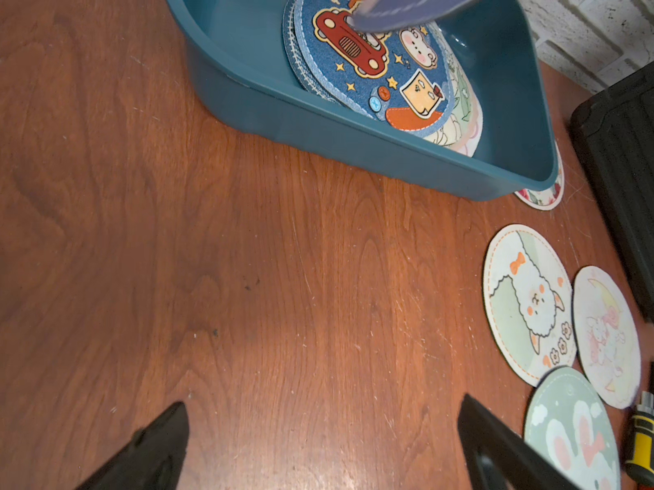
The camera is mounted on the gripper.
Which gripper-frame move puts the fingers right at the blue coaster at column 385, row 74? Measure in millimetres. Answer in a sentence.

The displacement from the fingertips to the blue coaster at column 385, row 74 in the end-effector frame is 58 mm right, 111 mm up and 253 mm forward.

